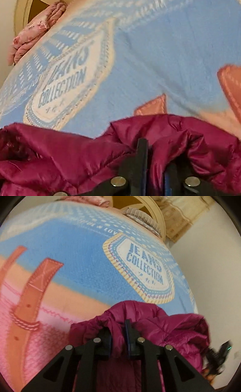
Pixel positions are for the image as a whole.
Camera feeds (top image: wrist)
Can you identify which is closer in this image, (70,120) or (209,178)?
(209,178)

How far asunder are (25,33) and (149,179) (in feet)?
4.667

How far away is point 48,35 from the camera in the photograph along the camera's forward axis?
104.6 centimetres

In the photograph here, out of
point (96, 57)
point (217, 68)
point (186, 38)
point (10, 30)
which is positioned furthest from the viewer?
point (10, 30)

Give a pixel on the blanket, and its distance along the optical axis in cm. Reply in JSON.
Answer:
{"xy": [195, 37], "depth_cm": 24.7}

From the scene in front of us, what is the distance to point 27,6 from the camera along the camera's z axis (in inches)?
59.93

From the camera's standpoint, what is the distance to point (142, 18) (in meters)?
0.387

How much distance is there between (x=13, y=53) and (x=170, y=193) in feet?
5.170

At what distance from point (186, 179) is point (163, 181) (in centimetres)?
1.2

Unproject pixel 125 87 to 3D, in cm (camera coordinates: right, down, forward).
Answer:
(0.7, -1.5, 27.8)

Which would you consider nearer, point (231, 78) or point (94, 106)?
point (231, 78)

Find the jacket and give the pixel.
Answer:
[43, 160]

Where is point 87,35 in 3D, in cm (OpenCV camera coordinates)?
(-10.3, -18.6, 54.2)

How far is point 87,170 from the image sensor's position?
0.131 m

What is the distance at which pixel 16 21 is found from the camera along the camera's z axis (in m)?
1.628

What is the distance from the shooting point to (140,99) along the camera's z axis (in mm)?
243

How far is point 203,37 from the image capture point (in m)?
0.238

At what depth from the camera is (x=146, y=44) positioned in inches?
12.25

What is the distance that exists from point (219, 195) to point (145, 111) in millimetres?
163
